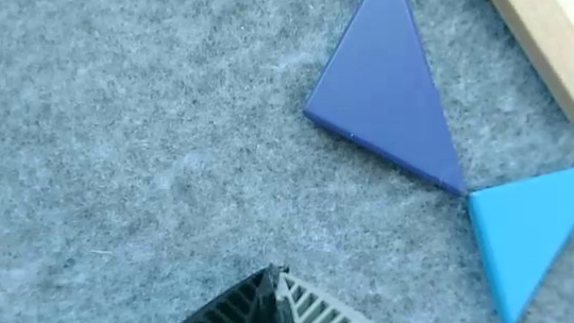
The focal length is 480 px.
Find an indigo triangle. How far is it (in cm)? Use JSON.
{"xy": [387, 91], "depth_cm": 12.2}
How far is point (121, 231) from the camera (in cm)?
14.2
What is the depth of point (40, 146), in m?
0.148
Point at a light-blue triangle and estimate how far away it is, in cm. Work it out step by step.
Pixel: (526, 226)
Edge pixels: (472, 192), (562, 246)
Apparent size = sqrt((562 - 472)**2 + (246 - 192)**2) = 105 px
True size ~ 2.4 cm
Depth = focal length * true size / apparent size = 480 * 2.4 / 105 = 11.0 cm
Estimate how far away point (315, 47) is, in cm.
13.5
